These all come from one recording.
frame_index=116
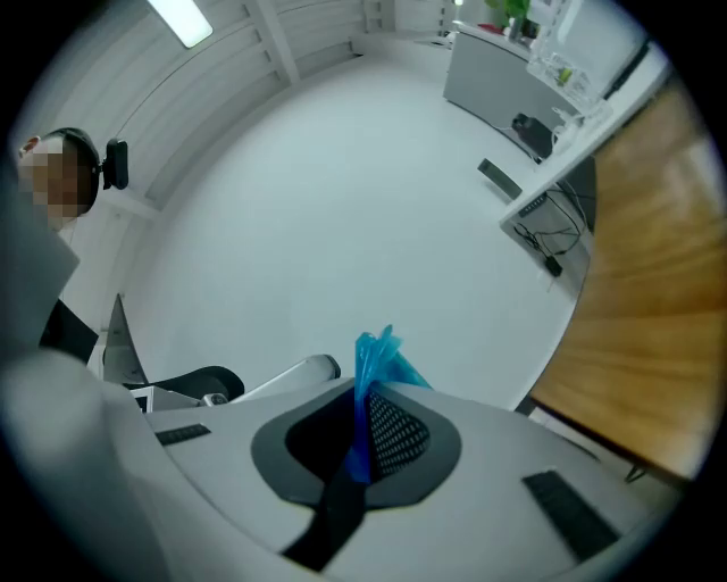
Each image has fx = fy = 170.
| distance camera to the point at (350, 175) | 709 mm |
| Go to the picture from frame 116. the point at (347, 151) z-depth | 728 mm |
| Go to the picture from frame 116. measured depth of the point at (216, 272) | 727 mm |
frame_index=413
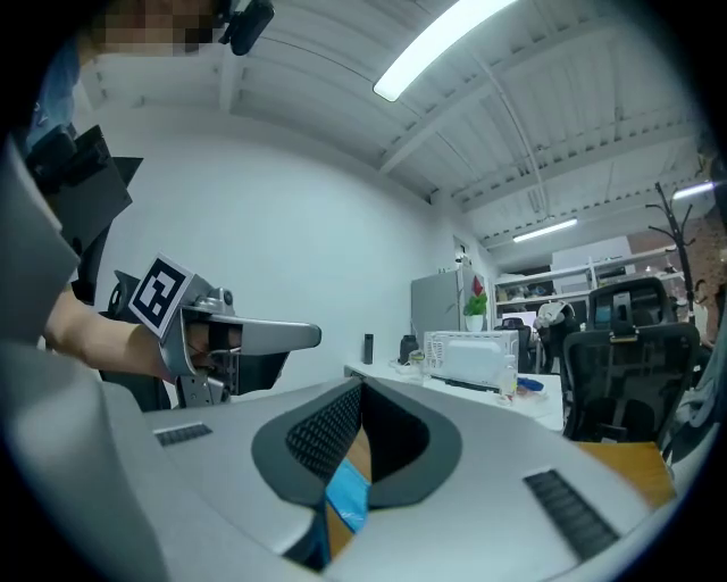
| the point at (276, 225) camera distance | 1062 mm |
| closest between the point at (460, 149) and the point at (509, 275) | The point at (460, 149) |
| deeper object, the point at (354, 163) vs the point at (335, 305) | The point at (354, 163) |
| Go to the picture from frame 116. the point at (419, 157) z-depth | 691 mm |
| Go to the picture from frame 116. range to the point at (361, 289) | 650 mm |
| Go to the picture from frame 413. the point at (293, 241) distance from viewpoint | 1113 mm |
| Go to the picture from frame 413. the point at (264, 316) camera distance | 952 mm |
